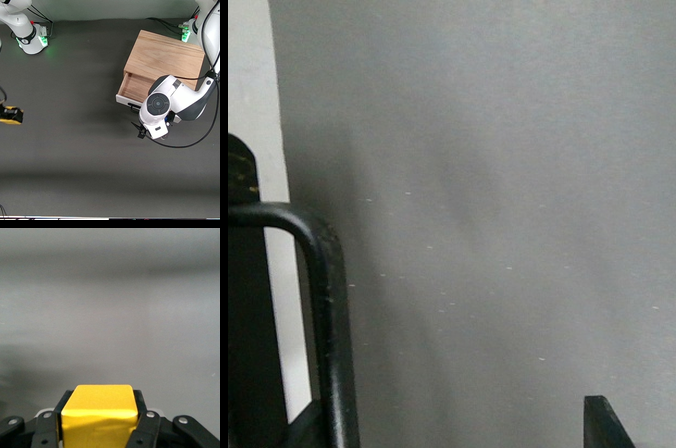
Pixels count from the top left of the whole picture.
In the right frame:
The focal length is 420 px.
To line up with the black bar handle at (x=333, y=326), the gripper must shift left.
The camera's distance to the black bar handle at (x=333, y=326) comes out to 0.14 m.
